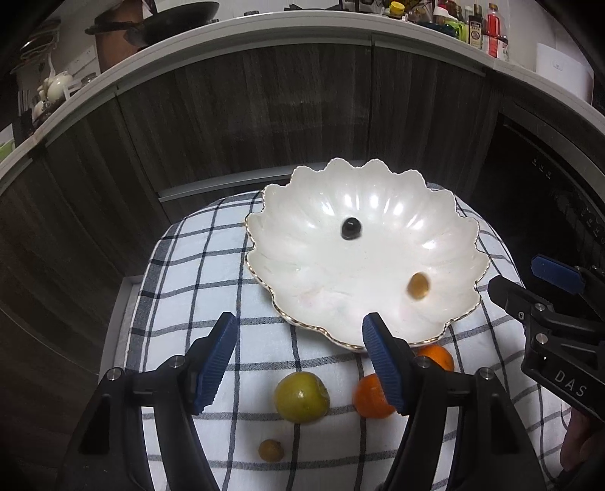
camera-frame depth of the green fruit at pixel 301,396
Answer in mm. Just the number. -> 159
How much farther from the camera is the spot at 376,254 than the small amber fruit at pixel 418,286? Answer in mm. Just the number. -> 52
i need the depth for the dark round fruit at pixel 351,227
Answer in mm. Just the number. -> 294
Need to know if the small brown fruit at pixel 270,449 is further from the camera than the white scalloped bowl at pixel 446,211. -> No.
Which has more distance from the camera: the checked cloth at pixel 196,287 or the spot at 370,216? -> spot at 370,216
